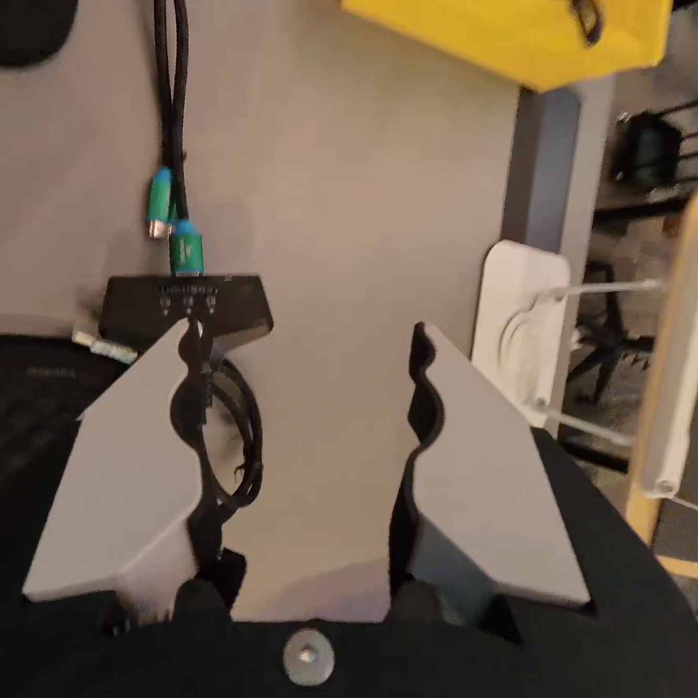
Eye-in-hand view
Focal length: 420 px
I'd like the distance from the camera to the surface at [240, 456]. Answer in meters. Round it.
The image puts the surface at [240, 456] at a depth of 0.33 m.
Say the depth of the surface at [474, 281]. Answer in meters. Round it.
The depth of the surface at [474, 281] is 0.47 m.
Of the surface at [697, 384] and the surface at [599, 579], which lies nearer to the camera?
Out of the surface at [697, 384] and the surface at [599, 579], closest to the camera is the surface at [599, 579].
